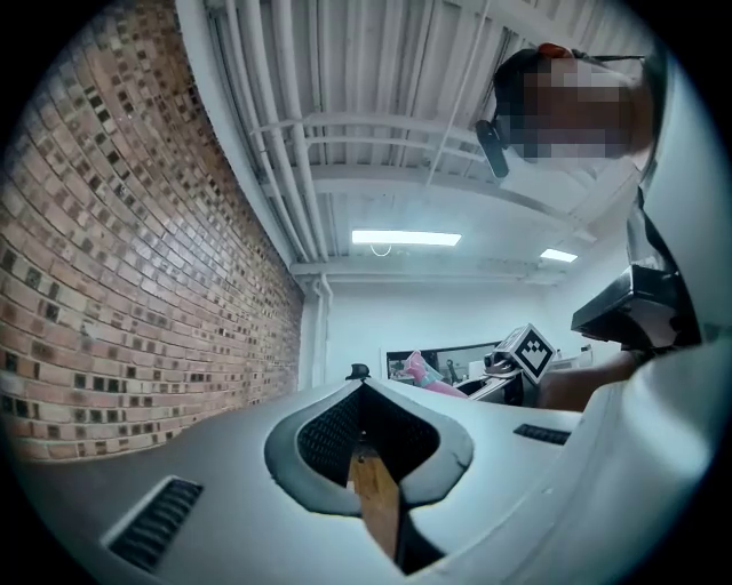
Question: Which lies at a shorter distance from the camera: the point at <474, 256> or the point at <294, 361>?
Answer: That's the point at <294, 361>.

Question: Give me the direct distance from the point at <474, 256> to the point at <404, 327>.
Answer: Close to 1.86m.

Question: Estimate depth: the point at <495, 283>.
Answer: Roughly 3.33m.

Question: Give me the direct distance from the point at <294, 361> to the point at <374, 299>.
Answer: Around 1.66m.

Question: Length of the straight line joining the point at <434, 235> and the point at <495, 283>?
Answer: My estimate is 2.71m.

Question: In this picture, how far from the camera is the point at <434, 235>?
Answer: It's 1.74m away.

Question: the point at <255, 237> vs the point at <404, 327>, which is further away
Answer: The point at <404, 327> is the more distant one.

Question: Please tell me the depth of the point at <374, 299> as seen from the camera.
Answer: I'd say 3.05m.

